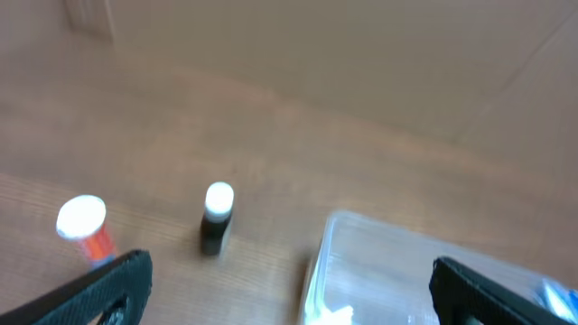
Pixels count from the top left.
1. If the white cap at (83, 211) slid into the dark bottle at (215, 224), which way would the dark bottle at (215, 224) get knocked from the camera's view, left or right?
Right.
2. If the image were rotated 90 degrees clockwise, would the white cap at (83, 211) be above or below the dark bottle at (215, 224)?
Above.
